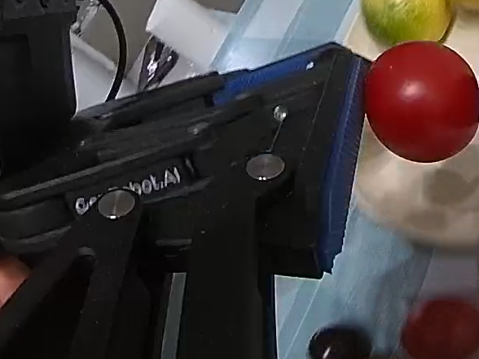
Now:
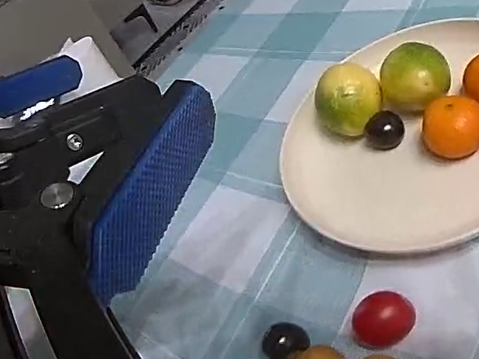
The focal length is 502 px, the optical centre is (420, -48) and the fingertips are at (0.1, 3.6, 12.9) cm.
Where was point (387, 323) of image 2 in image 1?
[449, 338]
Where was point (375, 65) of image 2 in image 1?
out of view
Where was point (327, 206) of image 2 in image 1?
[381, 177]
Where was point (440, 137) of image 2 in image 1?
out of view
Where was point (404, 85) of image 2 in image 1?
out of view
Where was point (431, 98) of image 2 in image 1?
out of view
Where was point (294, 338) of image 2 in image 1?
[344, 348]
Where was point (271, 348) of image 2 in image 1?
out of view
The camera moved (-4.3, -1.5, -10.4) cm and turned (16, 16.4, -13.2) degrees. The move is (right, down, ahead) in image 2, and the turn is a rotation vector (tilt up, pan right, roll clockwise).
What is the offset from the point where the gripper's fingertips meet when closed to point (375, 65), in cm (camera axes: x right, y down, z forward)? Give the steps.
Same point in image 1: out of view, so can't triangulate
Depth by eye: about 38.2 cm
Right of the camera: about -3.5 cm
Down from the camera: about 8.8 cm
Offset = (right, down, depth) - fingertips = (-3.5, 8.8, 38.2) - (0.1, 3.6, 12.9) = (-3.6, 5.2, 25.3) cm
Between the fingers? no
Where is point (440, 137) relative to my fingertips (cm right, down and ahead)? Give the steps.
Same point in image 1: out of view, so can't triangulate
Depth by eye: about 28.0 cm
Right of the camera: about 1.2 cm
Down from the camera: about 10.8 cm
Offset = (right, down, depth) - fingertips = (1.2, 10.8, 28.0) - (0.1, 3.6, 12.9) = (1.1, 7.2, 15.1) cm
Between the fingers? no
